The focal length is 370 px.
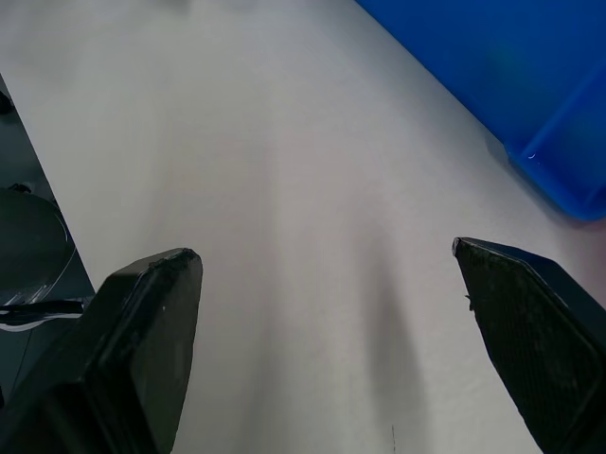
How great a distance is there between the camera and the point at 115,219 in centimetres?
18.4

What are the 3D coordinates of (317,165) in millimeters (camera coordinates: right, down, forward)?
(8, -30, 195)

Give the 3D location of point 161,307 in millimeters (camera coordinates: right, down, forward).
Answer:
(-26, 15, 67)

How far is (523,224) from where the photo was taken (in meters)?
0.171

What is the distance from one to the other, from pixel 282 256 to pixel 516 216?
11.2 cm

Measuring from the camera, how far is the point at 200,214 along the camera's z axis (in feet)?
0.606

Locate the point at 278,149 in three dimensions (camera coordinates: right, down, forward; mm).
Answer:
(-13, -40, 201)

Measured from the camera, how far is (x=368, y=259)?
6.63 inches

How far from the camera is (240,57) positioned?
23.6 cm

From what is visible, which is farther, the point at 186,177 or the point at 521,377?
the point at 186,177

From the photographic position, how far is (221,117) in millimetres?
214

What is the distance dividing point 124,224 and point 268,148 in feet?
0.274

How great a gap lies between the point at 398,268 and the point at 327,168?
63 millimetres

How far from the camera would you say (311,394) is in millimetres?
142

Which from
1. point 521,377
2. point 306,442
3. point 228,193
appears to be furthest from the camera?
point 228,193

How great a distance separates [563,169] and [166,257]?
0.164 meters

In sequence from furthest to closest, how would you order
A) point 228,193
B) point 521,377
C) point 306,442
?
point 228,193 → point 306,442 → point 521,377

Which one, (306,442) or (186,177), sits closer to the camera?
(306,442)

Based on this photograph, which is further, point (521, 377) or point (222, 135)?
point (222, 135)

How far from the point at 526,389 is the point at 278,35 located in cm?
24.3

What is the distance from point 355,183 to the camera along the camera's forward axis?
18.8 cm

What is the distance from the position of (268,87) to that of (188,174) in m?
0.074

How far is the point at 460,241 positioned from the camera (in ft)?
0.320
